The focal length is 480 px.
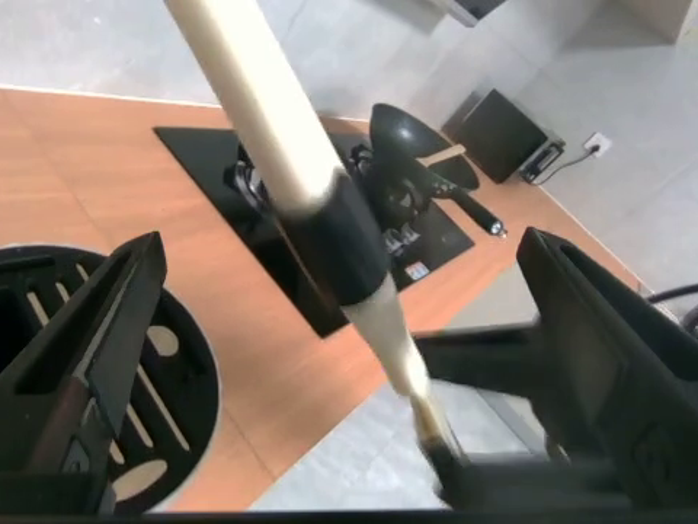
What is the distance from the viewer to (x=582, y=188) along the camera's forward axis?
179.9 cm

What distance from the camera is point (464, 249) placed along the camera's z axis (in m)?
1.150

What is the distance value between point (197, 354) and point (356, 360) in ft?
1.381

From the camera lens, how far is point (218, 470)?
0.420 m

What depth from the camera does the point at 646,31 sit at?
1619mm

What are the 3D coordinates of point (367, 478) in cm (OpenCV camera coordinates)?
(5.5, 68.5, 148.9)

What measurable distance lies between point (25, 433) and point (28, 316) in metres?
0.172

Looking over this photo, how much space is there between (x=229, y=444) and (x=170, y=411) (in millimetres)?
256

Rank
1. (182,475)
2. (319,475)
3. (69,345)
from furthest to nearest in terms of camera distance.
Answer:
(319,475), (182,475), (69,345)

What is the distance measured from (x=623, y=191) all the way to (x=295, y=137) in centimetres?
193.7

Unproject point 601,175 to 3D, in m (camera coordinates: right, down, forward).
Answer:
(0.904, -0.312, 1.763)

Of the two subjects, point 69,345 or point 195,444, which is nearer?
point 69,345

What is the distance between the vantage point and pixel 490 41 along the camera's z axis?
1.374m

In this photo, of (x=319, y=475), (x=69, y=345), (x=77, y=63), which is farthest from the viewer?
(x=319, y=475)

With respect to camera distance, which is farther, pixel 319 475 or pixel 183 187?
pixel 319 475

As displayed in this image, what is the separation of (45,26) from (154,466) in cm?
58.2

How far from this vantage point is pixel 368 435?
62.64 inches

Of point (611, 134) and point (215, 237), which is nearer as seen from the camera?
point (215, 237)

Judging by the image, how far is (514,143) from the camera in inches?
63.80

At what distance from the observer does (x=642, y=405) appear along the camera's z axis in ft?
0.271

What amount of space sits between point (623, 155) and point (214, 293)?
1.669 metres

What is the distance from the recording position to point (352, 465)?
4.860 ft

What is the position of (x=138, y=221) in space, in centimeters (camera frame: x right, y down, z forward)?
(-25.4, -4.9, 54.9)
